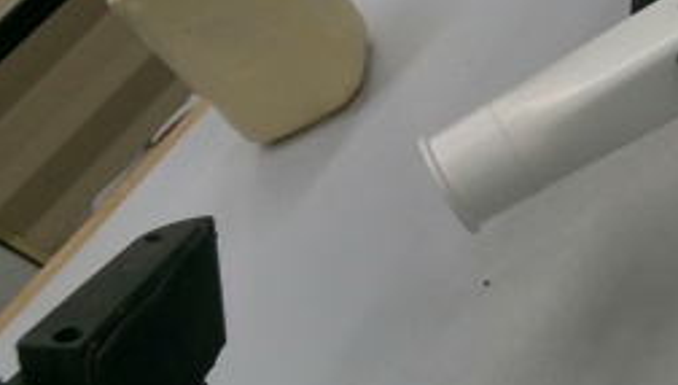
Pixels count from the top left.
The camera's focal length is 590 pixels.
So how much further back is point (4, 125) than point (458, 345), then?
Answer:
Something like 113.6 centimeters.
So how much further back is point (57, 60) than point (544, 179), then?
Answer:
Something like 120.9 centimeters.
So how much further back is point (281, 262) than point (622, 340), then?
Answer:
Something like 11.9 centimeters.
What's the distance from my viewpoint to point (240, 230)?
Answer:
Looks like 30.7 centimeters.
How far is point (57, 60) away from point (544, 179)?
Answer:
Approximately 140.2 centimeters.
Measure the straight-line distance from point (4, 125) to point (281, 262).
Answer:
roughly 126.2 centimeters
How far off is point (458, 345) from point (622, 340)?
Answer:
My estimate is 5.0 centimeters.
